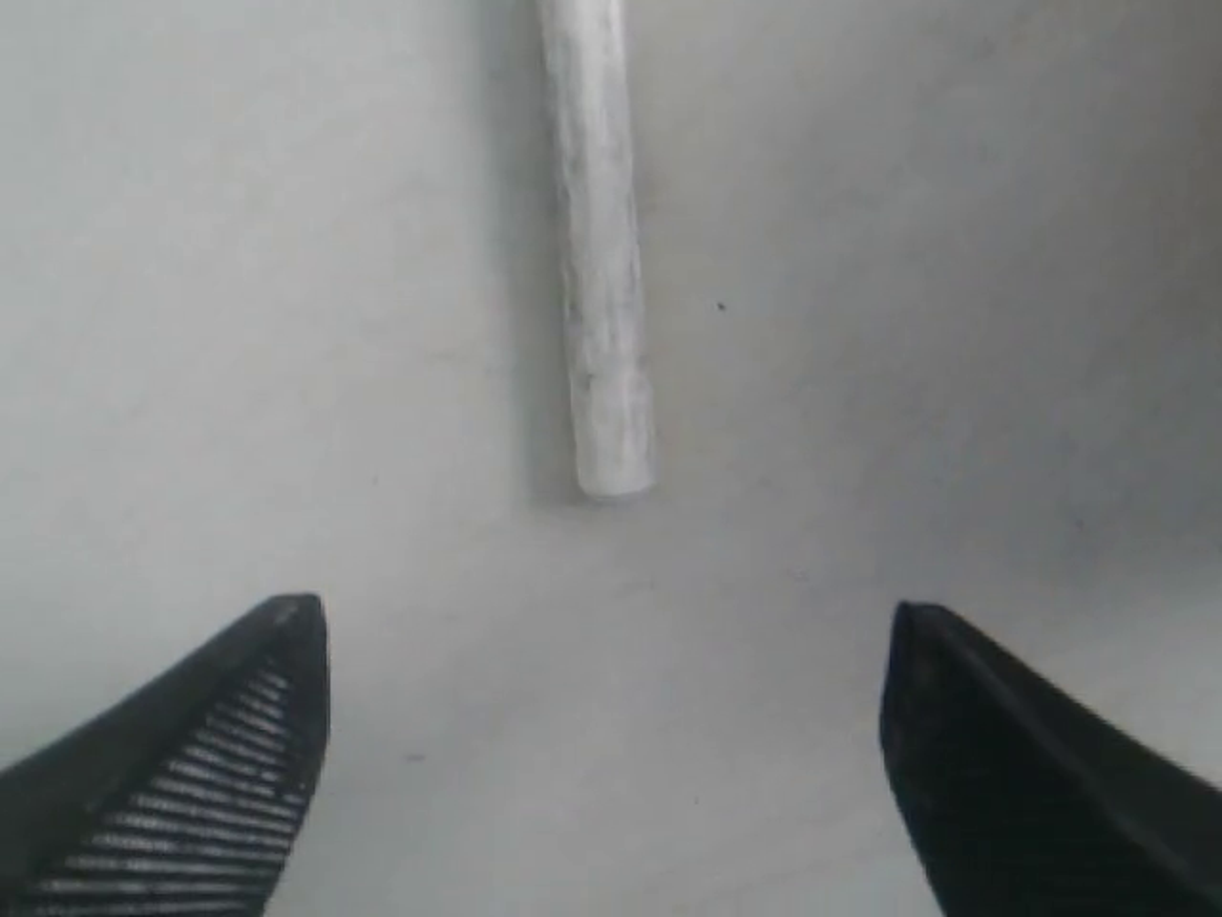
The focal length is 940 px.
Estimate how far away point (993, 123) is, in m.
0.16
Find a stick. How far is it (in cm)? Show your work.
Location: (625, 430)
Edges: (562, 251), (638, 245)
Size in the image = sqrt((638 - 562)^2 + (251 - 245)^2) = 76 px
Actual size: about 1.3 cm
Distance from the camera = focal length * actual size / size in the image = 940 * 1.3 / 76 = 16.1 cm
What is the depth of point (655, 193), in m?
0.16
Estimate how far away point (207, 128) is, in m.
0.16
